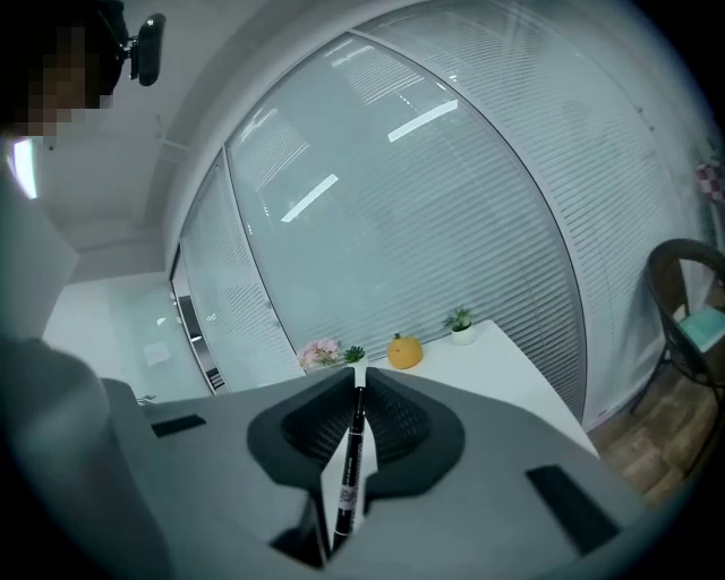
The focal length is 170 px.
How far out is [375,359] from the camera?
0.565m

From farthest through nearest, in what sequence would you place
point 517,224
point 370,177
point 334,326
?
point 334,326 > point 370,177 > point 517,224

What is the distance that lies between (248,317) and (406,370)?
2.762 feet

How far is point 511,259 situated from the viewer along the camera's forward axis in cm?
39.5

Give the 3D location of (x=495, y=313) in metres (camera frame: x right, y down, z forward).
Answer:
(0.385, 0.077, 0.429)

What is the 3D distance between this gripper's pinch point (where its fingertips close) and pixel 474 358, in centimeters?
32.4

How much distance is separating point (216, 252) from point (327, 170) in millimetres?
912

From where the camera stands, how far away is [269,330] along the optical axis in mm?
756

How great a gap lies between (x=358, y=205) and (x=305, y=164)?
12.44 inches

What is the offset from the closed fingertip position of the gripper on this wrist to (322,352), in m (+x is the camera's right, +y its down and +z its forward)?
(-0.143, 0.182, 0.472)

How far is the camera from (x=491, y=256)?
416mm

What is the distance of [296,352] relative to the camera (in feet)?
2.333

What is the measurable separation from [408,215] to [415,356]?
0.398m

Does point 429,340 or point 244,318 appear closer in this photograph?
point 429,340

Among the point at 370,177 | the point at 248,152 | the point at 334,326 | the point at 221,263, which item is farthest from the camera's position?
the point at 221,263

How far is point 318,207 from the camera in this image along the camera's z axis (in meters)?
0.585

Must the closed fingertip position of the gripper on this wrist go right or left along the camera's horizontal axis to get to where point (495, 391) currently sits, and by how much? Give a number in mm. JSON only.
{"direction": "right", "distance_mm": 209}

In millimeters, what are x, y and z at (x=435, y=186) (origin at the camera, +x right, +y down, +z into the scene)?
(210, -298, 442)

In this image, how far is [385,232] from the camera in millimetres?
514

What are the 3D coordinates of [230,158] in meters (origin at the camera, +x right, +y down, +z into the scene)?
(-0.858, -0.827, 0.769)

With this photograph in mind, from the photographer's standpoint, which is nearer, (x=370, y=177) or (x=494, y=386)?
(x=494, y=386)

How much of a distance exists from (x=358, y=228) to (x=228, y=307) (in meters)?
0.959

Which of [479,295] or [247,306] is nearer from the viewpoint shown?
[479,295]

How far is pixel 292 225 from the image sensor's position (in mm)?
637

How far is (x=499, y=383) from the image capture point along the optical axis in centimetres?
21.1

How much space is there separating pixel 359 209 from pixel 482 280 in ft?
1.430

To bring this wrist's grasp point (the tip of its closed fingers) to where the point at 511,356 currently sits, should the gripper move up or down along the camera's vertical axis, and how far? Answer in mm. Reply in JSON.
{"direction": "down", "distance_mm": 74}
